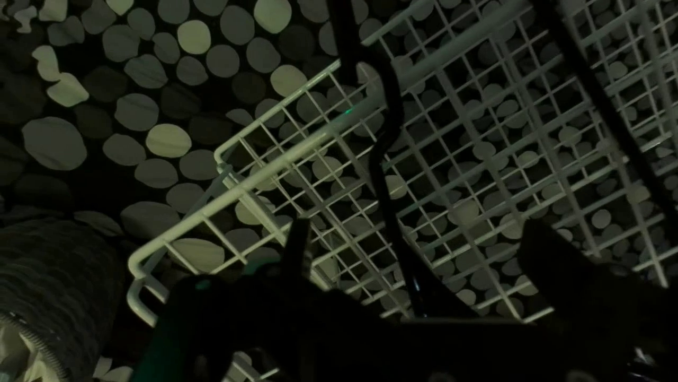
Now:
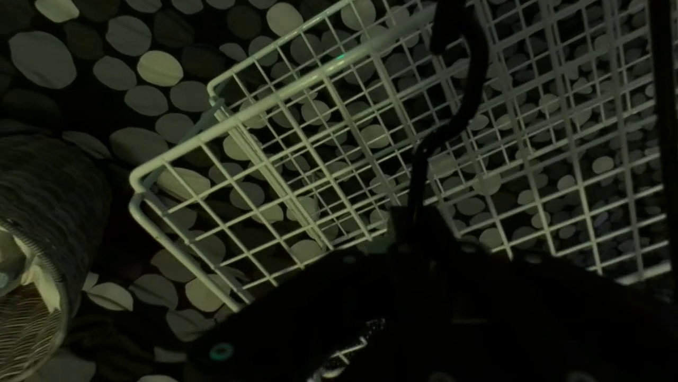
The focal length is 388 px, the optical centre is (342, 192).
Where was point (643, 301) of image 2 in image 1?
on the gripper
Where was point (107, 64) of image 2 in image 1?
[116, 142]
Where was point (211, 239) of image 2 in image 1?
hidden
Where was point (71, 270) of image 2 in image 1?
[77, 362]
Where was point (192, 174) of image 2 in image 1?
[205, 244]
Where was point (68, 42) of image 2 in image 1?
[78, 124]
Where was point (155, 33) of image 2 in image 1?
[162, 107]
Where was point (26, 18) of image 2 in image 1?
[39, 106]
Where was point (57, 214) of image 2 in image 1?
[64, 300]
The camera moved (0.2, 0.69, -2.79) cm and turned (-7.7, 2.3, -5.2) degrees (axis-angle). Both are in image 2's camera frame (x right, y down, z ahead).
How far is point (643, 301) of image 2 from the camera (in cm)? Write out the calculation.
In image 1: it moves with the camera, so can't triangulate
Estimated depth ~ 10.2 cm
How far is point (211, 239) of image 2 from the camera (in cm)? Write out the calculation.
In image 1: hidden, so can't triangulate
Estimated depth ~ 68.7 cm
